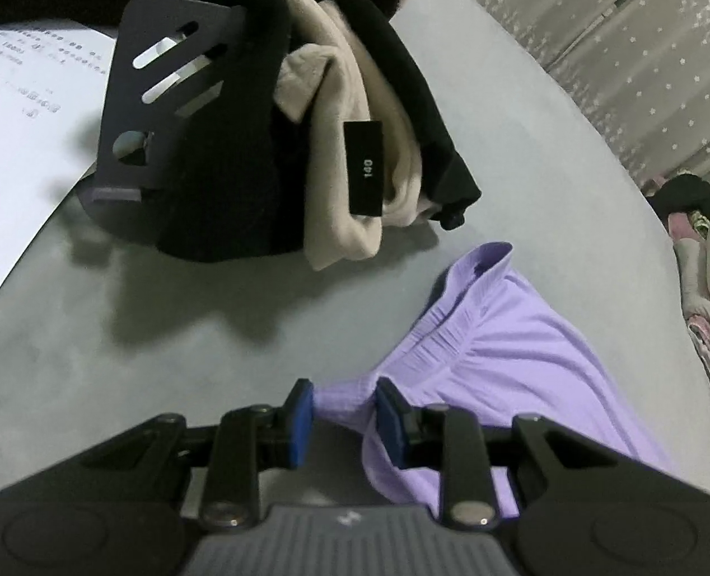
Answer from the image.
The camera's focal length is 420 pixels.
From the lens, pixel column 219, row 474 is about 2.8 in away.
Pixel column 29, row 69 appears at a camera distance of 6.0 in.
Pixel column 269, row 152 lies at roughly 4.7 in from the camera.
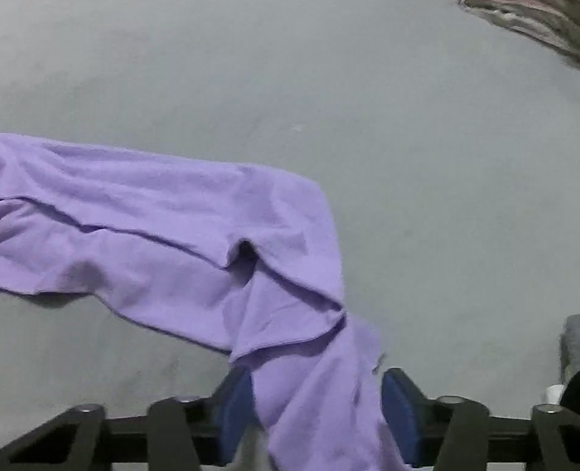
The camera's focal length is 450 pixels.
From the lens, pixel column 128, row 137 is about 11.2 in away.
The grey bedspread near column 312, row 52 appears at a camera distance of 16.5 in.
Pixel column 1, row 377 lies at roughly 6.4 in from the camera.
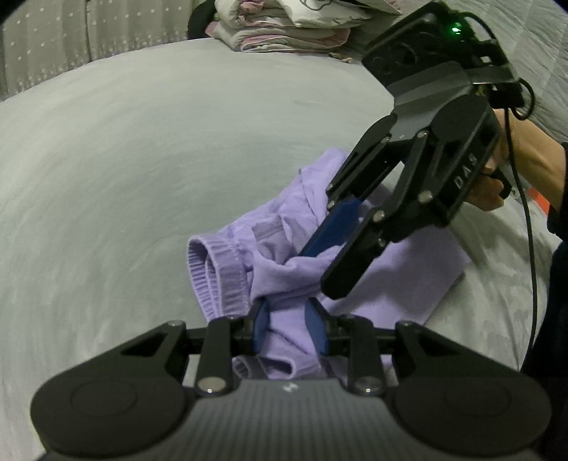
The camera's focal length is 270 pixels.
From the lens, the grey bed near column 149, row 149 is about 11.0 in away.
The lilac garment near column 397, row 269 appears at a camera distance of 7.0 in.
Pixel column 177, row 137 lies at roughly 11.9 in from the camera.
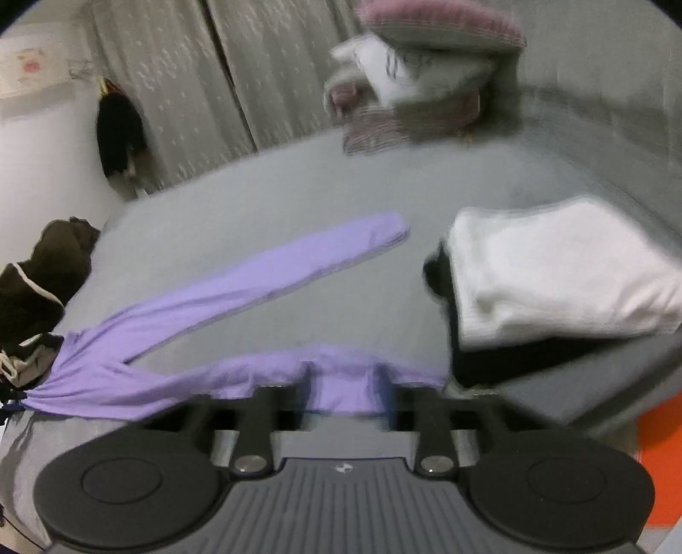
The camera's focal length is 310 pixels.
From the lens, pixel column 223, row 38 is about 68.0 in away.
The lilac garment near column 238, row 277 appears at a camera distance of 20.2 in.
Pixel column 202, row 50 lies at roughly 69.4 in from the camera.
